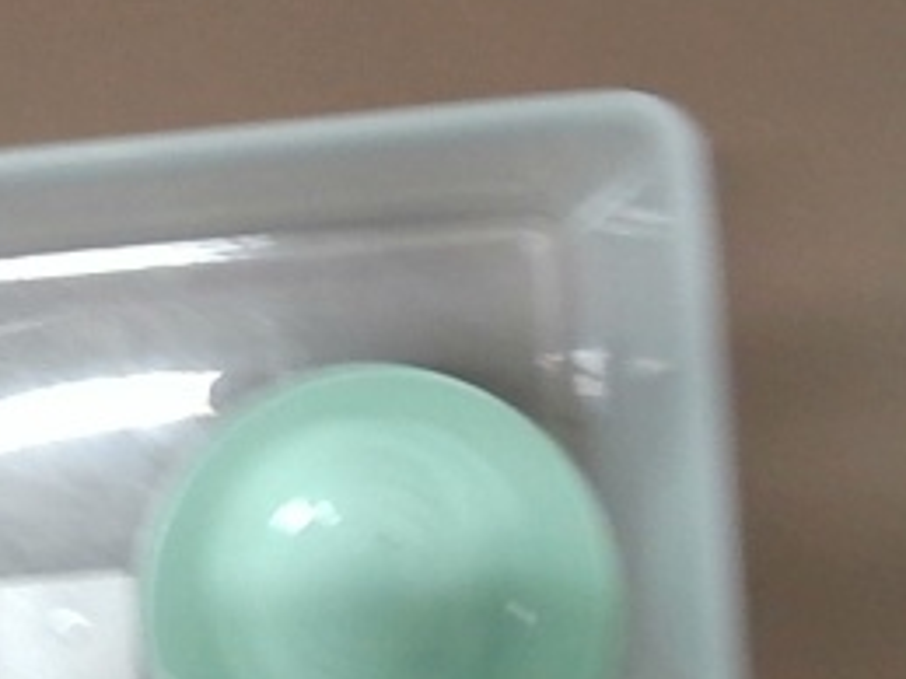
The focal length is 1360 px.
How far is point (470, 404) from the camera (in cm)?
35.3
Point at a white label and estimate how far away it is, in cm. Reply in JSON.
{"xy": [61, 638], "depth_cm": 39.3}
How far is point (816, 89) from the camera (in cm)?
38.1
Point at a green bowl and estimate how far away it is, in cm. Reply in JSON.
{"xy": [379, 568], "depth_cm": 38.8}
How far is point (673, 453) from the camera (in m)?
0.309
